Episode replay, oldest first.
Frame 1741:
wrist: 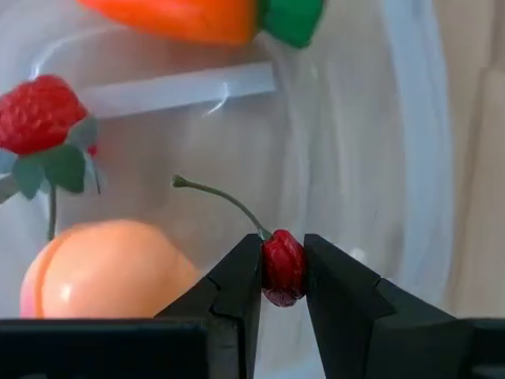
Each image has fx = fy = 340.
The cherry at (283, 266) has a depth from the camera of 94 millimeters.
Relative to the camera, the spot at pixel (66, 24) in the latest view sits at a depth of 127 millimeters.
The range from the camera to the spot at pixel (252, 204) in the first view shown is 140 millimeters.
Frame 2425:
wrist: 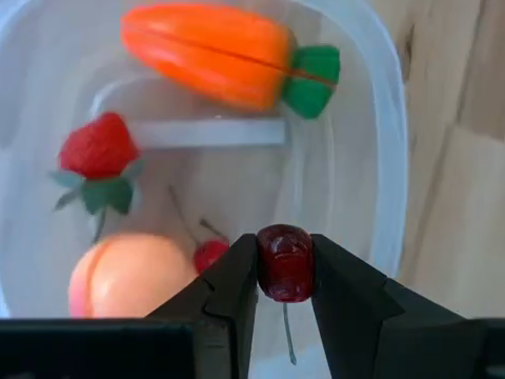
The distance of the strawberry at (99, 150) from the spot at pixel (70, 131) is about 25 millimeters.
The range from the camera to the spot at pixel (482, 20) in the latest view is 183 millimeters.
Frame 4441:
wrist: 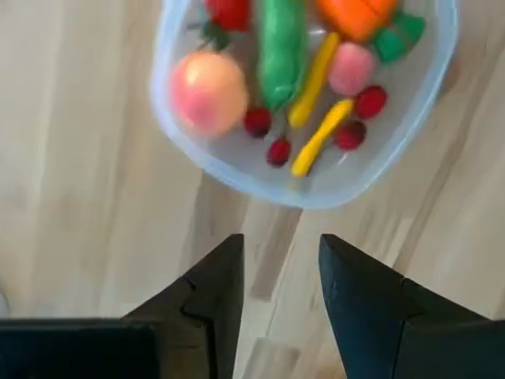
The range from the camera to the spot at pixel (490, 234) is 276 millimeters.
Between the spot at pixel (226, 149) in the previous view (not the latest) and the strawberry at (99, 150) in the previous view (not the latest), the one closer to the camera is the strawberry at (99, 150) in the previous view (not the latest).
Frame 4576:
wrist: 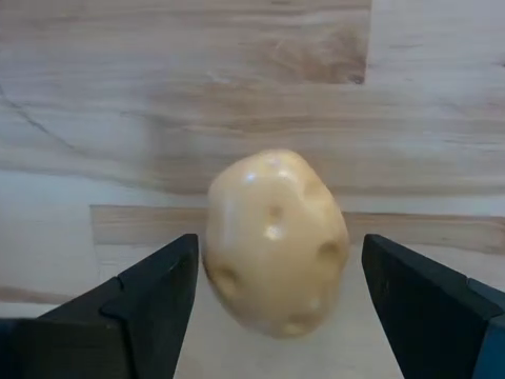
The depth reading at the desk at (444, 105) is 110 millimeters.
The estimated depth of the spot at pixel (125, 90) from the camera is 116 millimeters.
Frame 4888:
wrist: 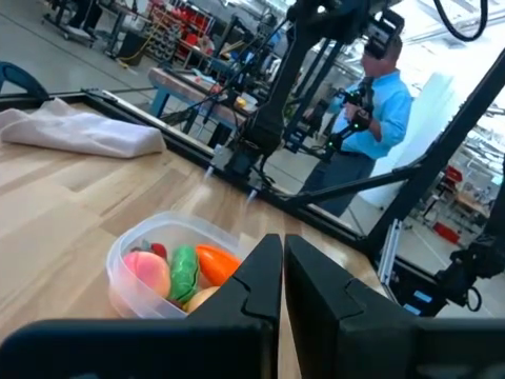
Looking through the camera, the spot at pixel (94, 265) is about 331 millimeters away.
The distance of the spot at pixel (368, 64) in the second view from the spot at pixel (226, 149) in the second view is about 86 millimeters.
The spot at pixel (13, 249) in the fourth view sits 135 millimeters from the camera.
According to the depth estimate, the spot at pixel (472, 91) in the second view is 188 millimeters from the camera.
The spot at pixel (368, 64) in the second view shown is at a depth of 175 millimeters.
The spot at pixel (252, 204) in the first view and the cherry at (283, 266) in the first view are 49 millimeters apart.
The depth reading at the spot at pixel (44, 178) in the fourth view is 126 millimeters.
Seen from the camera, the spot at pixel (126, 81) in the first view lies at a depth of 131 millimeters.
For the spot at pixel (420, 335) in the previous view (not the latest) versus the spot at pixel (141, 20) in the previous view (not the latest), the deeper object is the spot at pixel (141, 20) in the previous view (not the latest).
